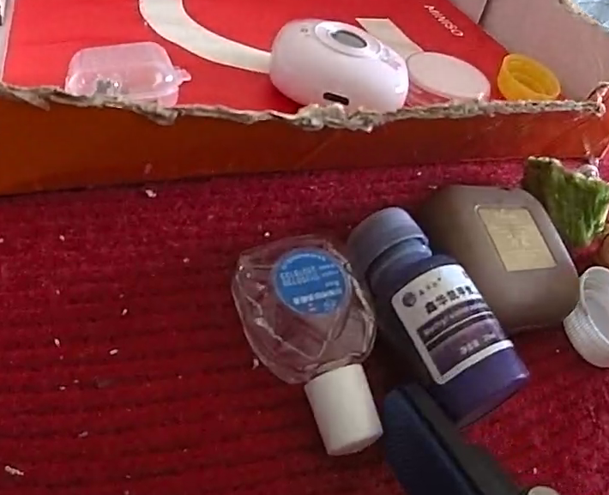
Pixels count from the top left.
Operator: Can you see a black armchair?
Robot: No
Operator: Find the orange cardboard box and give the pixel.
Robot: x=250, y=145
Operator: Guess how far the yellow cap is from the lens.
Robot: The yellow cap is at a depth of 23.6 centimeters.
Operator: is the camera less than 6.7 centimeters away from the brown jar
Robot: No
Operator: Point to a white cap, then give the depth in cm.
Robot: x=603, y=314, 15.7 centimeters
